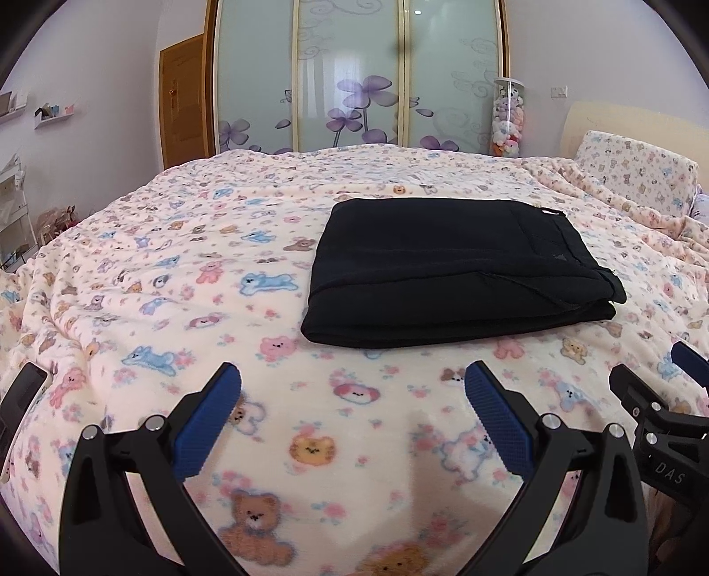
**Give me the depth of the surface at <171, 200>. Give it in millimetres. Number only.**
514

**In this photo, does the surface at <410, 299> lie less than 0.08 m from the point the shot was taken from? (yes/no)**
No.

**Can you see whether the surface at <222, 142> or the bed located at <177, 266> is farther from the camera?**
surface at <222, 142>

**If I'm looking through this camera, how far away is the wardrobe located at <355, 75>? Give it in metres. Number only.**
1.606

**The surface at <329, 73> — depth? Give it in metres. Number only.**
1.593

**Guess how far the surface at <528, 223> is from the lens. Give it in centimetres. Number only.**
27.7

